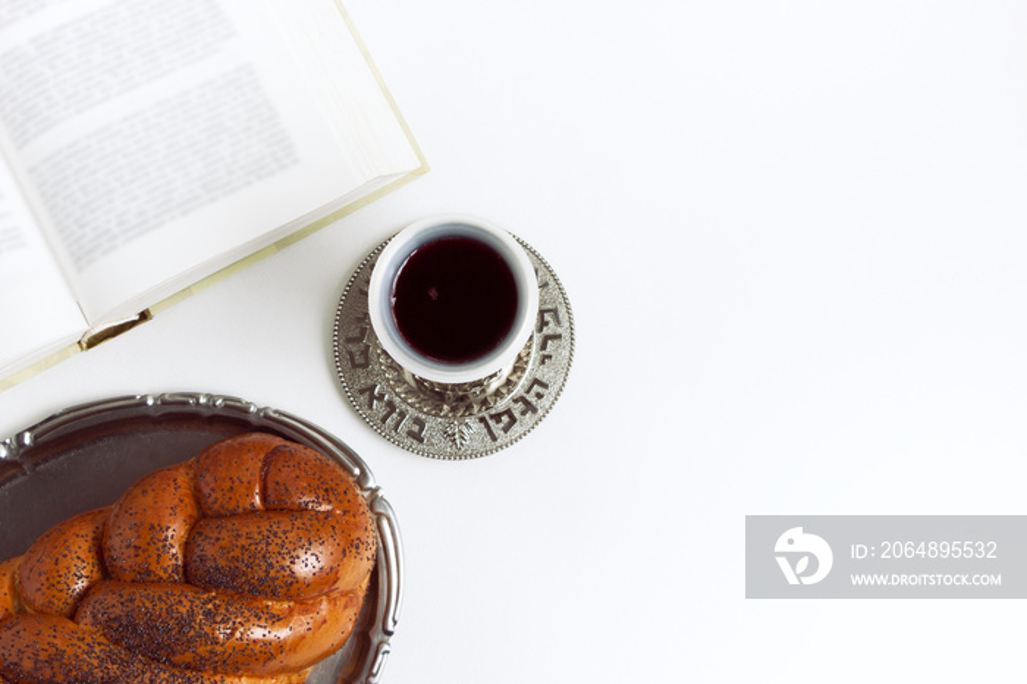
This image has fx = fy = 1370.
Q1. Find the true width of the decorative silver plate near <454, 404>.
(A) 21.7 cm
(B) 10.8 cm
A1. B

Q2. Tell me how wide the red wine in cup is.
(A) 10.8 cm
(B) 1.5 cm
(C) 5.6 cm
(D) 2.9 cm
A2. C

